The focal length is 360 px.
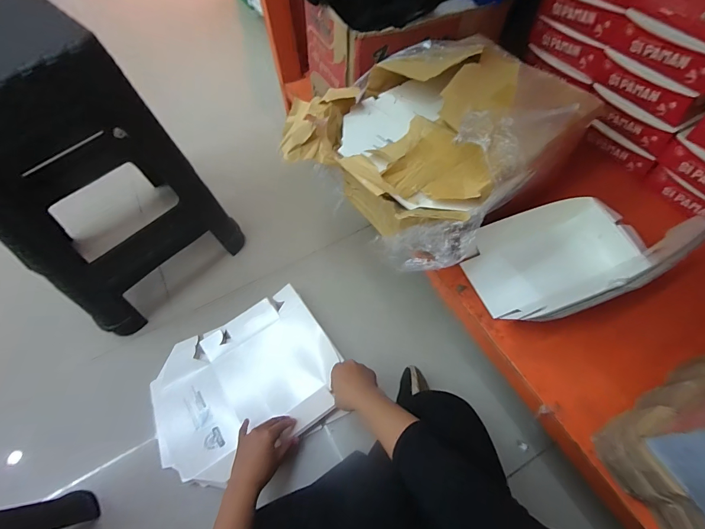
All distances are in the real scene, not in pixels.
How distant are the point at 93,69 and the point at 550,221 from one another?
74.9 centimetres

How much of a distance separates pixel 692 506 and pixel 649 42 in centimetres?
66.0

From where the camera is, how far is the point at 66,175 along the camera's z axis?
816 millimetres

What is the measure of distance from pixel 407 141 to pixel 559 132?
0.217m

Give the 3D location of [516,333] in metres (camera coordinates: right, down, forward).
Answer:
(0.257, 0.108, 0.568)

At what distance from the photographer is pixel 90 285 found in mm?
677

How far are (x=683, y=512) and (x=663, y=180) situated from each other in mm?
550

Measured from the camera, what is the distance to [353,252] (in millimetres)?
883

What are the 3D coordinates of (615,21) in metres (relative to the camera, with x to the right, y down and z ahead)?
(0.450, -0.416, 0.619)

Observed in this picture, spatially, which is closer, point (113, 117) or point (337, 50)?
point (113, 117)

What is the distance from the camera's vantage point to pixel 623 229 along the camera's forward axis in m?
0.571

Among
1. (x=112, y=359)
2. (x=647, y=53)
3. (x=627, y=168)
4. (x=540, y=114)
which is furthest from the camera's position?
(x=112, y=359)

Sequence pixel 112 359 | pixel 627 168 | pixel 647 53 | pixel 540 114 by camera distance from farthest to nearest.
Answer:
pixel 112 359 > pixel 627 168 > pixel 647 53 > pixel 540 114

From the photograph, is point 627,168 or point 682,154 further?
point 627,168

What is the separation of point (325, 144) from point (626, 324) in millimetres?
561

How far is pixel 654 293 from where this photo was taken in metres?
0.562

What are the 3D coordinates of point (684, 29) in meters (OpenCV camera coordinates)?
(0.497, -0.352, 0.542)

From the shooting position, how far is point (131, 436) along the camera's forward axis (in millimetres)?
832

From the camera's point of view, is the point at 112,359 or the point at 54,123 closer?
the point at 54,123

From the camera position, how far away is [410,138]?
0.585 meters

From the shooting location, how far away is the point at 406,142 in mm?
580

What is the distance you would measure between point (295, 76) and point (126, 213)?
59.0 centimetres

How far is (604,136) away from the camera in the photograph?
0.751 m
